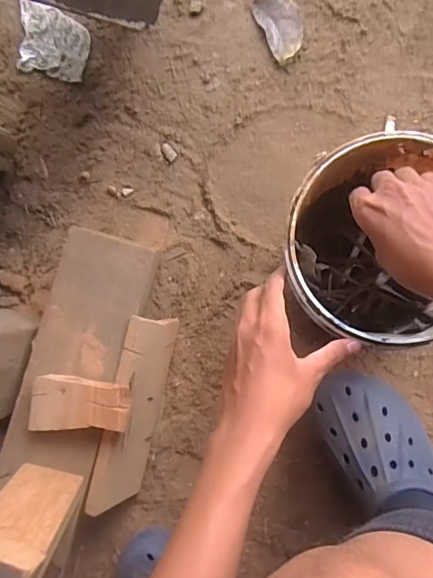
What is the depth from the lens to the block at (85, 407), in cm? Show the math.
Opposite edges: (30, 402), (130, 404)
Real span across the line of sight ≈ 11.0 cm
Span in pixels = √((130 - 30)² + (404 - 402)²) = 100 px
Focal length ≈ 470 px
Depth = focal length · real span / span in pixels = 470 · 11.0 / 100 = 51.7 cm
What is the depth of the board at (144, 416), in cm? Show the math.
Opposite edges: (149, 319), (102, 513)
Real span across the line of sight ≈ 23.9 cm
Span in pixels = √((149 - 102)² + (513 - 319)²) = 200 px
Depth = focal length · real span / span in pixels = 470 · 23.9 / 200 = 56.2 cm
